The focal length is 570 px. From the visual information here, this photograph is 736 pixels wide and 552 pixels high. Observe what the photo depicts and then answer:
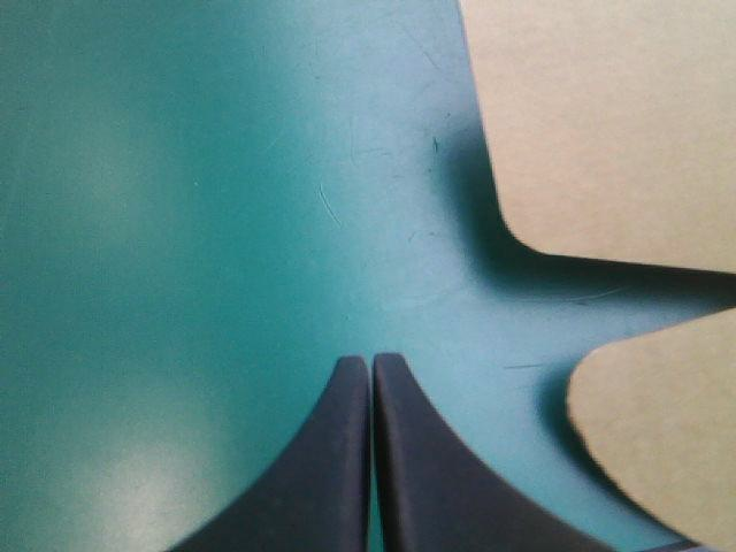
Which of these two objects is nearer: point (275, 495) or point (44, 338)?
point (275, 495)

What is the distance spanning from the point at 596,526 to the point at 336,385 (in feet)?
0.453

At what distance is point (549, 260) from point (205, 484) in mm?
149

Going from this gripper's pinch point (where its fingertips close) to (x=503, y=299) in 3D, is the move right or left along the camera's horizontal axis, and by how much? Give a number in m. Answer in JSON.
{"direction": "right", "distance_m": 0.051}

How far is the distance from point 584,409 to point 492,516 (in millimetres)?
147

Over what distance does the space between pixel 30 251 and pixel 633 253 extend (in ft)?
0.729

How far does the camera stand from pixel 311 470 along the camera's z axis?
7.6 cm

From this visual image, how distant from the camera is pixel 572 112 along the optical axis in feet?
0.631

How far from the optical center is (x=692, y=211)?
187mm

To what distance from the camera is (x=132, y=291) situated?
0.219 metres

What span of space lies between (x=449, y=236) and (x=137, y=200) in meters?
0.126

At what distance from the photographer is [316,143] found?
237 mm

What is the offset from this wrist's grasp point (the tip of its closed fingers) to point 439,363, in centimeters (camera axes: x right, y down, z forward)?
(2.6, 1.1, 8.8)

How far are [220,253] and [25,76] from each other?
12.2 centimetres

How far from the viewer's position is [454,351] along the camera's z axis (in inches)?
8.22

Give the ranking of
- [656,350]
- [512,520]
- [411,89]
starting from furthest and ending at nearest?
1. [411,89]
2. [656,350]
3. [512,520]

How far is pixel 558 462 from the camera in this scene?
19.6 cm

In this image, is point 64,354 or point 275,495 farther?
point 64,354

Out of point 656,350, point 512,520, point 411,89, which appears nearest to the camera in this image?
point 512,520

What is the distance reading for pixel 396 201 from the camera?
22.8 centimetres

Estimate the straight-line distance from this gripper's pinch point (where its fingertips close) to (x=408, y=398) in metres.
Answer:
0.026

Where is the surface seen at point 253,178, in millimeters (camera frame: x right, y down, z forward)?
(-45, -28, 233)

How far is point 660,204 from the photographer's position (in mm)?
188

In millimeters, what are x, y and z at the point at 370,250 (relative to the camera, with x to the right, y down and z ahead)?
(3, 1, 222)

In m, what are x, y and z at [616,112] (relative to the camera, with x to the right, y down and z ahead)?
(0.084, -0.045, 0.191)

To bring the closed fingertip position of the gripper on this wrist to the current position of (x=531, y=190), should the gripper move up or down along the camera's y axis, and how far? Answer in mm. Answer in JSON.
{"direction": "up", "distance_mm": 51}
